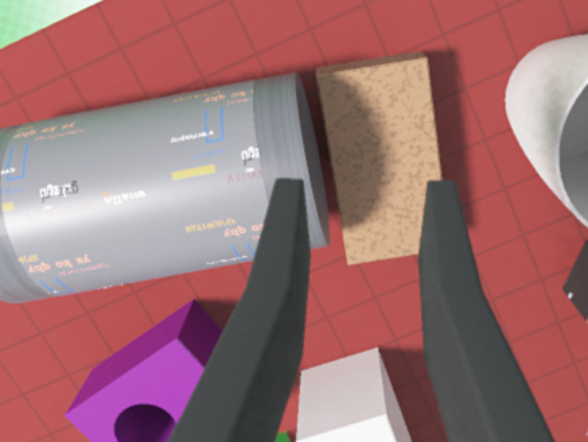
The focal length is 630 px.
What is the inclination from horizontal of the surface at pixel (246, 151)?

Around 27°

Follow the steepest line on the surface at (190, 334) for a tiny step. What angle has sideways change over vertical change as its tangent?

Around 0°

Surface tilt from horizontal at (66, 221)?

Around 6°

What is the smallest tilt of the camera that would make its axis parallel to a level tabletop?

Around 68°

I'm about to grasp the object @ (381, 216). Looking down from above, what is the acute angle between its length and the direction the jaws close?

Around 81°

